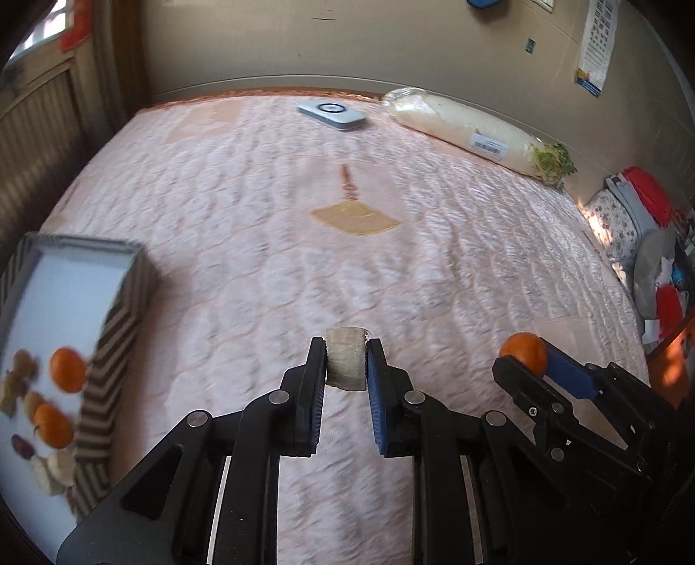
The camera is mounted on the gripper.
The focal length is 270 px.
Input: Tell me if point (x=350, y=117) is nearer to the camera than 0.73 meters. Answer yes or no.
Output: yes
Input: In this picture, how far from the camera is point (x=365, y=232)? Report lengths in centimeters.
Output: 21.7
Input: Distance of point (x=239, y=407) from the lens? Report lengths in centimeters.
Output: 13.2
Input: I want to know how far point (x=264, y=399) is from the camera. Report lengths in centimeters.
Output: 7.6
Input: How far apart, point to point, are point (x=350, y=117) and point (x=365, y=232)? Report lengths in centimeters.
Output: 20.3
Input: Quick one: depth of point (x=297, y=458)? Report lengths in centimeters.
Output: 12.2
